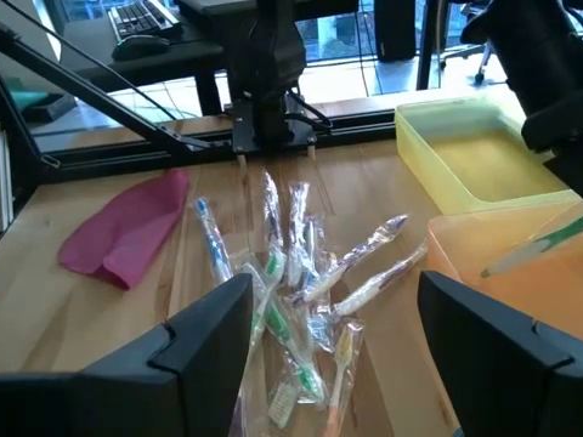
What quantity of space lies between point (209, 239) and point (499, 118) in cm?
49.0

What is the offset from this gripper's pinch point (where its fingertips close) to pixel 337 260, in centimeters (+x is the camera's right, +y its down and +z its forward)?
(3.2, 2.4, 29.3)

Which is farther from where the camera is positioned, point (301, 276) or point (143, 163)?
point (143, 163)

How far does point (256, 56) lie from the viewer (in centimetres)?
50.9

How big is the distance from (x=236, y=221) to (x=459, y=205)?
255 mm

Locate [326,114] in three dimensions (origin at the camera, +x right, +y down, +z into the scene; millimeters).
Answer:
(60, -178, 673)

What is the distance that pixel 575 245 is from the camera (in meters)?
0.39

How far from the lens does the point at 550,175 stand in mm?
505

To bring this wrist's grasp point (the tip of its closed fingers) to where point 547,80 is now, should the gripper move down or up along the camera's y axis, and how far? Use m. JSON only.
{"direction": "up", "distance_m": 0.125}

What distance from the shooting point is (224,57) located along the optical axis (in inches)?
34.87

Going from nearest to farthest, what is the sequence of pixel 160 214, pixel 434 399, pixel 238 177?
pixel 434 399 < pixel 160 214 < pixel 238 177

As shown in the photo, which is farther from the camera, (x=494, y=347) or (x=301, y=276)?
(x=301, y=276)

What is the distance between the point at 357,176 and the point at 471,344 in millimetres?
474

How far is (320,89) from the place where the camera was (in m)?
3.05

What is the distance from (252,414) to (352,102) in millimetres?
569

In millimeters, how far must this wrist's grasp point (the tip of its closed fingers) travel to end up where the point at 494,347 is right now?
45

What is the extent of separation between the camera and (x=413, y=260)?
39.3 centimetres

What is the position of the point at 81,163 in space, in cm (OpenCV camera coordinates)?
(-31.5, -8.3, 60.1)

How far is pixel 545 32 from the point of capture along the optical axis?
29.2 centimetres

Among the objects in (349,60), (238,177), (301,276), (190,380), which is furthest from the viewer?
(349,60)

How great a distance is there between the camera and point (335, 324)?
12.82 inches

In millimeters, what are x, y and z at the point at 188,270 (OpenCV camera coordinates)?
(-108, 55, 421)

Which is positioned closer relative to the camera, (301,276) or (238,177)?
(301,276)

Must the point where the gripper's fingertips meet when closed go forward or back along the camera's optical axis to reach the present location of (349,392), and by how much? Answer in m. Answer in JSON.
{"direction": "forward", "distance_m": 0.188}

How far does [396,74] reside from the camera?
3180 millimetres

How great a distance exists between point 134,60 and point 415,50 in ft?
9.57

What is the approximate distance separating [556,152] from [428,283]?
271 millimetres
